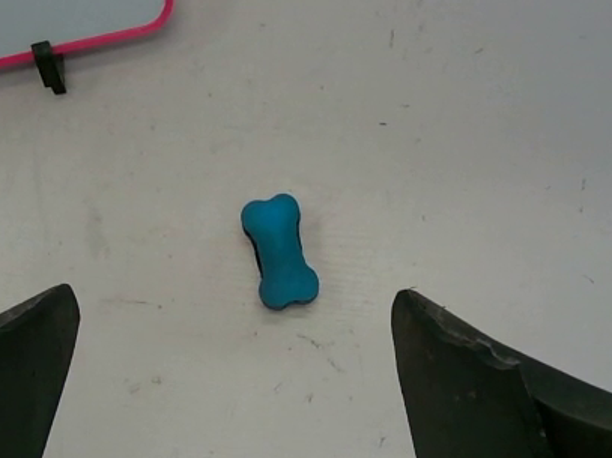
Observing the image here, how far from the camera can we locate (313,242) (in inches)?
15.97

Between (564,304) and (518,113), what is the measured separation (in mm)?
137

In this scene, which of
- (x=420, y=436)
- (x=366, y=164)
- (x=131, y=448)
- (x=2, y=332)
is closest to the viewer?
(x=2, y=332)

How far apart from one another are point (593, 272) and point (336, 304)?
0.171 metres

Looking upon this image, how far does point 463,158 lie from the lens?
42.2cm

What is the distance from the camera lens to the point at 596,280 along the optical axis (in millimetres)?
403

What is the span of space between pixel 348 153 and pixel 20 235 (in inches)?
9.45

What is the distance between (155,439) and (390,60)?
12.29 inches

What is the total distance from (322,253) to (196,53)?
180 millimetres

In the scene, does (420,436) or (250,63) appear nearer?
(420,436)

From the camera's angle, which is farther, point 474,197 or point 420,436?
point 474,197

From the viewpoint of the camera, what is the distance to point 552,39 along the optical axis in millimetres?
447

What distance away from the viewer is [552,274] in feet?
1.323

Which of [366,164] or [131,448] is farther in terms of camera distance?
[366,164]

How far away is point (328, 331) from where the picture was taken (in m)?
0.391

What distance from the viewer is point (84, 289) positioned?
394mm

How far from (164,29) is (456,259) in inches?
10.80

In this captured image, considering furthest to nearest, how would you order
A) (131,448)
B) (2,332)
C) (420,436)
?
(131,448), (420,436), (2,332)

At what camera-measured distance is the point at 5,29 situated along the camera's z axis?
396 mm

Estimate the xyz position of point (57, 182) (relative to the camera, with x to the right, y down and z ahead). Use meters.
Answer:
(-0.180, -0.034, 0.413)

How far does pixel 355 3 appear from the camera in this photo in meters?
0.452

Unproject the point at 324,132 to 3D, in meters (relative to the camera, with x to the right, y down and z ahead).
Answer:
(0.012, -0.069, 0.426)

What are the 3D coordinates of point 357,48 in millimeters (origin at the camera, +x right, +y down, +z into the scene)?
(37, -134, 443)
